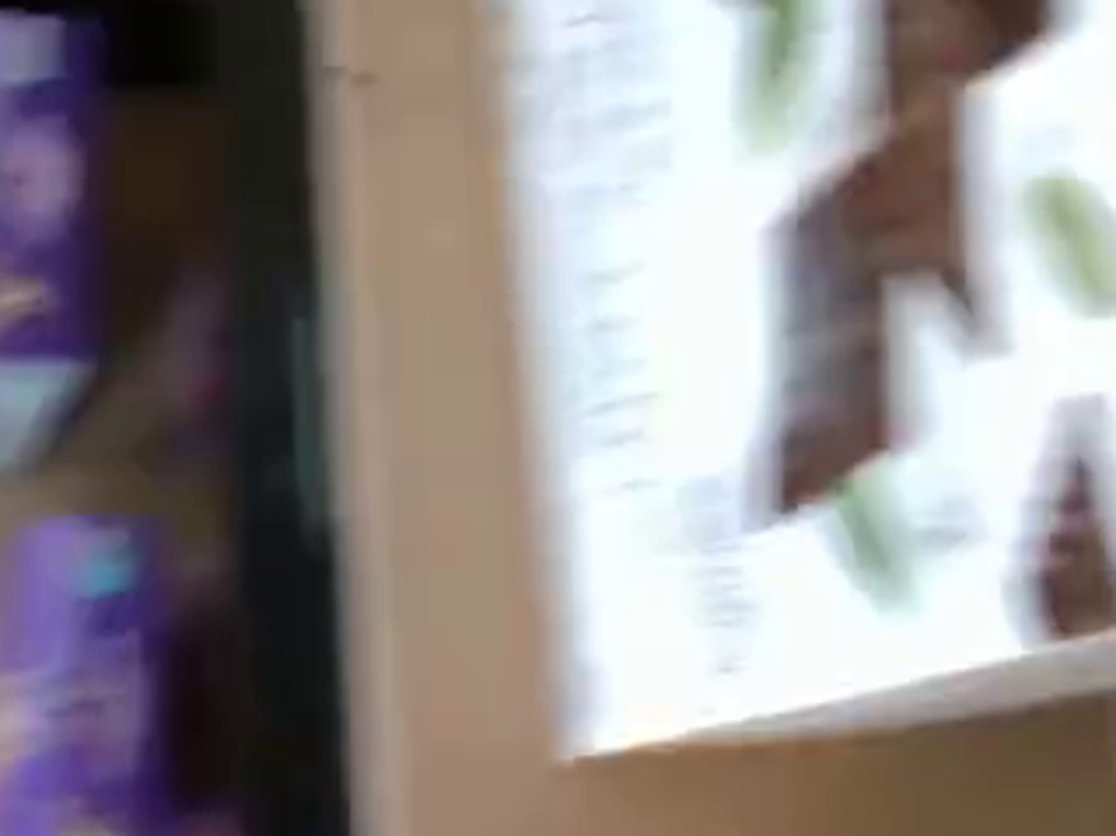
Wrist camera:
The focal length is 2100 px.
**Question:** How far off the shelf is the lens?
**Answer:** approx. 29.2 centimeters

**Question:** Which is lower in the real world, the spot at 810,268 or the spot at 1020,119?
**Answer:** the spot at 810,268

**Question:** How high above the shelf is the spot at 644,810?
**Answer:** approx. 0.0 centimeters

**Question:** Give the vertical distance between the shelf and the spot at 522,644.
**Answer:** approx. 0.0 centimeters

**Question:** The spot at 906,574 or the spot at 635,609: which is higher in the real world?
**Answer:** the spot at 906,574

